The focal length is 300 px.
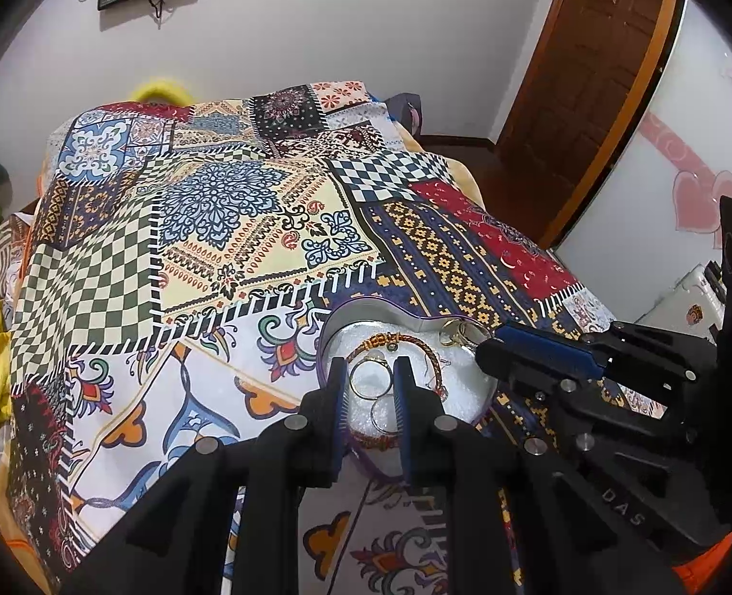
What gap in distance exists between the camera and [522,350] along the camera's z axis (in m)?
0.113

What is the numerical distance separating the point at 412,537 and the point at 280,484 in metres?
0.112

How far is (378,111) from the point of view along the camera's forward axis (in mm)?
532

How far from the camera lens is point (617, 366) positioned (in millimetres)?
99

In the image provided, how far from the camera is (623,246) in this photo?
0.744m

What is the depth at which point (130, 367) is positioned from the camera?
0.469 ft

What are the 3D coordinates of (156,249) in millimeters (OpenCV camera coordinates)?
(-168, -38, 190)

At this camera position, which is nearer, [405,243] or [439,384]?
[439,384]

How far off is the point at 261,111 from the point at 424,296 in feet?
1.885

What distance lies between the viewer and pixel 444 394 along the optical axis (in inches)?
5.54

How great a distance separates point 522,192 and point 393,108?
3.286ft

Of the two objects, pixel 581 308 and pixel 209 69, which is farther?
pixel 209 69

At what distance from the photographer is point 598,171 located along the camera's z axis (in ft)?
2.413

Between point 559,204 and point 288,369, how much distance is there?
1880 millimetres

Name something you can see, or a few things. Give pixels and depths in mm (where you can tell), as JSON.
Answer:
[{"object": "braided red-orange bracelet", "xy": [395, 338]}, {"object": "heart-shaped tin", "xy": [372, 314], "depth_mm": 168}]

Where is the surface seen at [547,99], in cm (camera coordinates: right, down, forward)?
(110.5, -121.3, 124.6)

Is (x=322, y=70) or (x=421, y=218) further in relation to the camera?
(x=322, y=70)

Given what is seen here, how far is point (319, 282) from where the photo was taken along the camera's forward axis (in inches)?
8.07
